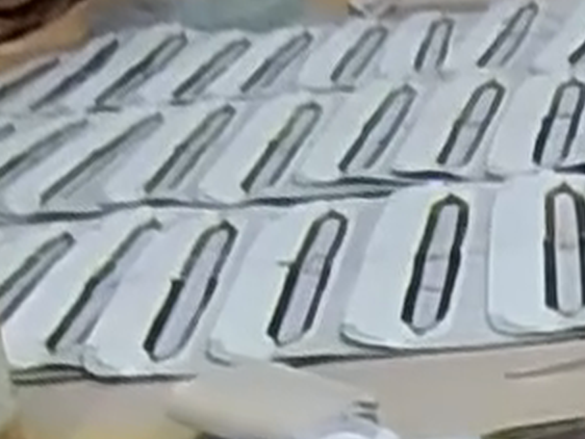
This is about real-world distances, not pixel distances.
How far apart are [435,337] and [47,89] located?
539mm

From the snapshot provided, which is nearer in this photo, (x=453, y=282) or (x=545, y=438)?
(x=545, y=438)

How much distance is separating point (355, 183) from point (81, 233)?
0.149m

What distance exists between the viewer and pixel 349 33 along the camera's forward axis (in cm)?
107.8

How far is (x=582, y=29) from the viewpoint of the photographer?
3.314 feet

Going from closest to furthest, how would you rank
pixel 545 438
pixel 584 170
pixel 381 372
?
pixel 545 438, pixel 381 372, pixel 584 170

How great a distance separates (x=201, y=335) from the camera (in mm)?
634

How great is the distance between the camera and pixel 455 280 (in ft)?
2.108

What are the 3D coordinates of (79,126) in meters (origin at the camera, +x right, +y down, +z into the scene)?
(-0.141, -0.062, 0.962)

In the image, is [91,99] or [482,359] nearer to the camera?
[482,359]

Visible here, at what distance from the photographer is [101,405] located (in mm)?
595

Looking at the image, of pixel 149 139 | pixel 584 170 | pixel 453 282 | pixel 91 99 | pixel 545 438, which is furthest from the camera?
pixel 91 99

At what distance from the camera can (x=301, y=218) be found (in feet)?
2.437

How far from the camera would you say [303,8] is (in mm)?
1155

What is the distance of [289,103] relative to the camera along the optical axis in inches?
36.40

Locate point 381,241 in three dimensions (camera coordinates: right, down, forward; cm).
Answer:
(4.4, 1.1, 69.8)

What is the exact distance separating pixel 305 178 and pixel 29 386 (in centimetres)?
23.9

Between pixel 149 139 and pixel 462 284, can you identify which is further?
pixel 149 139

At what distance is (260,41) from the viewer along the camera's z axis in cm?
108.0

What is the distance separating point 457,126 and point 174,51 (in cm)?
31.1

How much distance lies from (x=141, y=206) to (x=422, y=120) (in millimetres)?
182

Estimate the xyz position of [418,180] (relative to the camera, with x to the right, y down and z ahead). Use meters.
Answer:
(0.068, -0.021, 0.763)

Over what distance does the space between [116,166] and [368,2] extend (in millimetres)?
343
